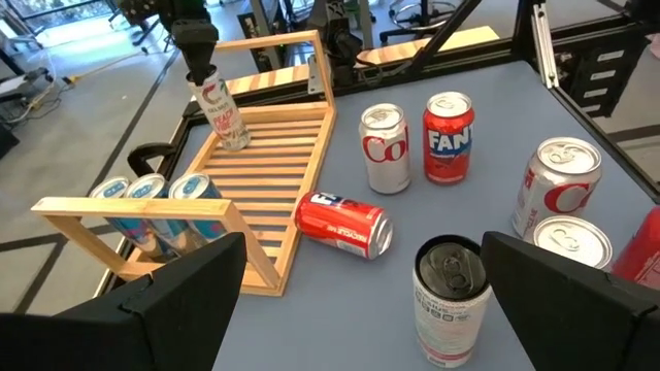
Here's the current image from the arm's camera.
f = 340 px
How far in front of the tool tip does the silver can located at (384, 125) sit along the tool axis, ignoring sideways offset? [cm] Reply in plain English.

Only counting the approach direction, the silver can located at (384, 125) is forward of the fingertip plane by 32.4cm.

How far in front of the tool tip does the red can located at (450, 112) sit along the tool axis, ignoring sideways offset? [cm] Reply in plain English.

Only counting the approach direction, the red can located at (450, 112) is forward of the fingertip plane by 32.1cm.

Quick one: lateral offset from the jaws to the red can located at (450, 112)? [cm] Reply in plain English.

Taken left-right from the claw, the red can located at (450, 112) is located 13.3cm right.

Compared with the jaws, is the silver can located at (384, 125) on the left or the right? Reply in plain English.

Aligning the TCP with the silver can located at (384, 125) requires a shift to the right.

